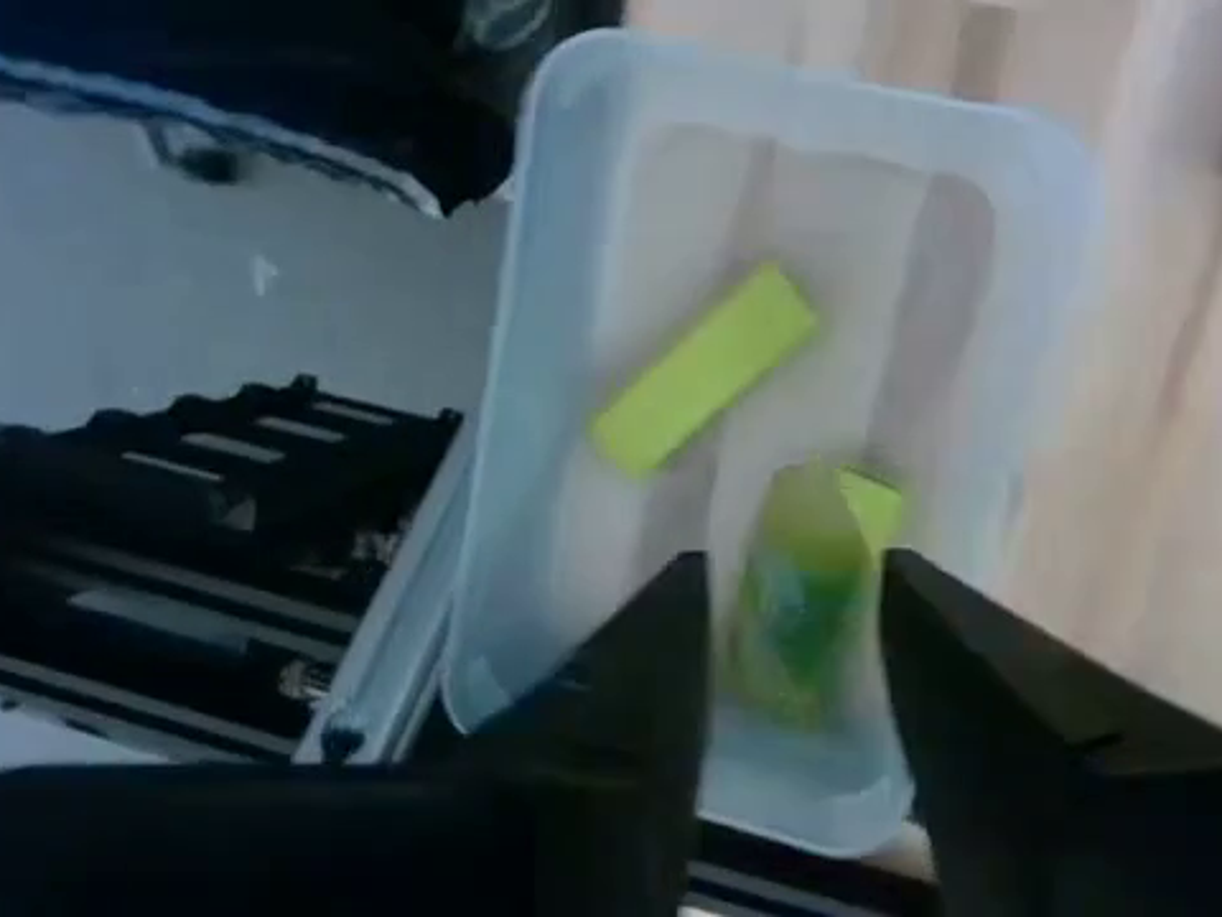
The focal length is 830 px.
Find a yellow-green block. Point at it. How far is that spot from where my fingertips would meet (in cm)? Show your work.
Where the fingertips would meet: pixel (814, 592), depth ~ 10.9 cm
Yellow-green block: pixel (757, 327), depth ~ 24.2 cm
Ahead = object depth - fingertip depth = 24.2 - 10.9 = 13.3 cm
Right of the fingertips ~ -0.4 cm
Down from the fingertips ~ -5.4 cm
Straight-line distance = sqrt(ahead**2 + right**2 + down**2) = sqrt(13.3**2 + (-0.4)**2 + (-5.4)**2) = 14.4 cm
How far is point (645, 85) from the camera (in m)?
0.208
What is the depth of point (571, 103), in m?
0.190
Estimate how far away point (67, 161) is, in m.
1.187
